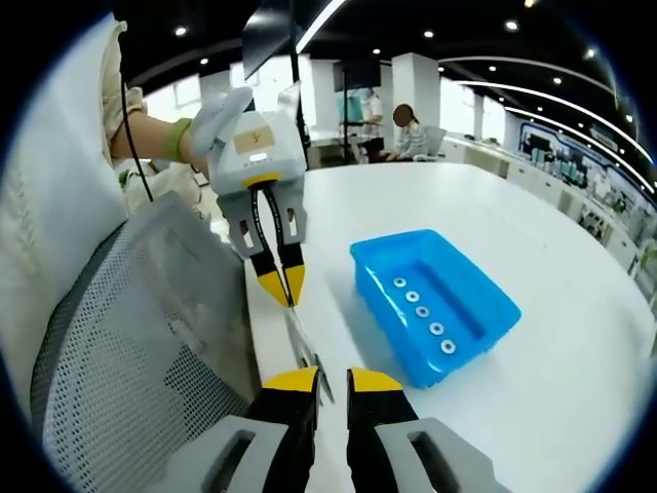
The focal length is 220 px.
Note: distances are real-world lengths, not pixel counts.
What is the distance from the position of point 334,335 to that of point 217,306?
144mm

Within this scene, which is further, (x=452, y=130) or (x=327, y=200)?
(x=452, y=130)

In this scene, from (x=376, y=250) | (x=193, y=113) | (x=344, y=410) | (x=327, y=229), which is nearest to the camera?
(x=344, y=410)

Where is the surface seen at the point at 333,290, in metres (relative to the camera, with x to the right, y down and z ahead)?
(0.002, 0.031, 0.262)

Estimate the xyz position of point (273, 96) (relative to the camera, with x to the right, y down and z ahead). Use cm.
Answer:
(-102.7, -298.4, 288.7)

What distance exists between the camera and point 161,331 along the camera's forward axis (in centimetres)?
15.4

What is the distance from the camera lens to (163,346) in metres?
0.15

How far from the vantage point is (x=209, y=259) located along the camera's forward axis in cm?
25.5

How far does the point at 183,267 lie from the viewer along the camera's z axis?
20.7cm

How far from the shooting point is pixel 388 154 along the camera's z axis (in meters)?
2.08

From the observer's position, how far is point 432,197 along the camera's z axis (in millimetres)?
501

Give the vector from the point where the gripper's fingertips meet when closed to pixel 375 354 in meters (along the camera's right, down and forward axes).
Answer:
(0.037, 0.024, 0.065)

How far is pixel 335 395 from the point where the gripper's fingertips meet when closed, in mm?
61

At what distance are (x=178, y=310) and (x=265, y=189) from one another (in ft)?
0.50

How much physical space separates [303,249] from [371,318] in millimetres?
162

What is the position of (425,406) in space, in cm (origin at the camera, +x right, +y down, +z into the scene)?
(8.0, 12.1, 14.3)

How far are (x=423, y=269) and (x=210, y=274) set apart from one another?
0.915 feet

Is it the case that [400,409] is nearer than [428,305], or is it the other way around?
[400,409]

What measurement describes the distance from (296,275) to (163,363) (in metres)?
0.16

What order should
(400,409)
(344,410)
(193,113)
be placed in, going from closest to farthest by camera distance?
(400,409), (344,410), (193,113)

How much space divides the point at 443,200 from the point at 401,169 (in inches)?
12.40

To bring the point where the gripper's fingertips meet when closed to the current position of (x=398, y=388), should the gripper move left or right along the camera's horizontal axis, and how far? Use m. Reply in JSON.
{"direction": "right", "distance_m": 0.024}

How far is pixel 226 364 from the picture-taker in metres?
0.20

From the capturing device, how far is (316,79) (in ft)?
9.76

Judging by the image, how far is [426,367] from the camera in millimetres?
132

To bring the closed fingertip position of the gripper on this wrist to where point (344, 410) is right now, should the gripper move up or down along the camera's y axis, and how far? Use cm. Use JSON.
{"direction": "down", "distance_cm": 5.9}
